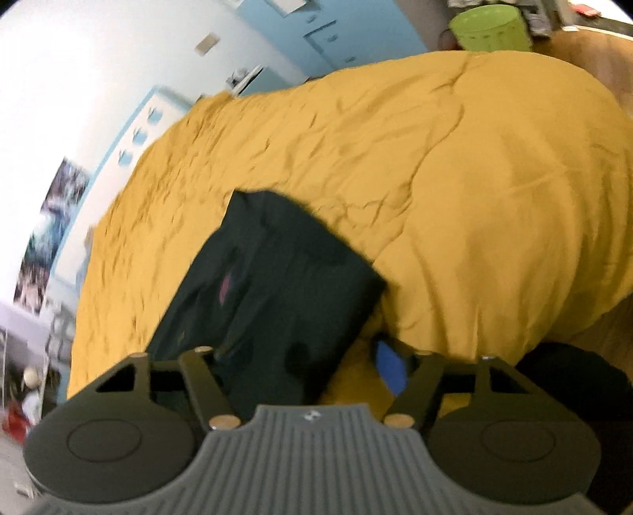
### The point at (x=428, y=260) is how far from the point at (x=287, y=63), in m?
Around 2.235 m.

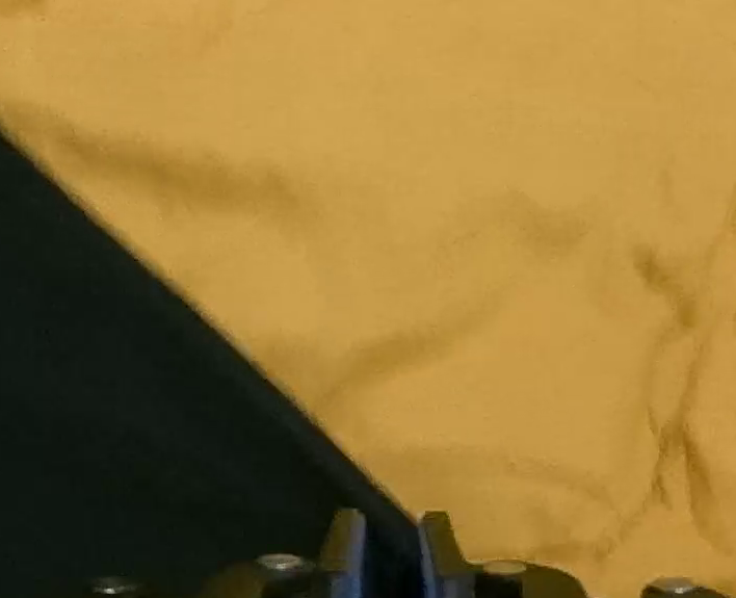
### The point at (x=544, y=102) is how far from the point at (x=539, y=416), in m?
Around 0.150 m.

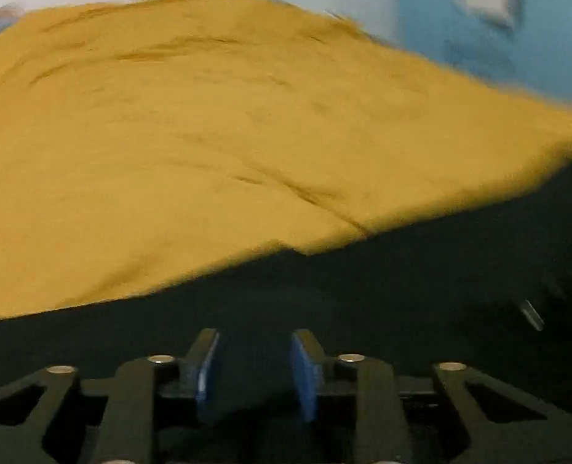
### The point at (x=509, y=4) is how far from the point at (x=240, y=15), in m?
Around 1.038 m.

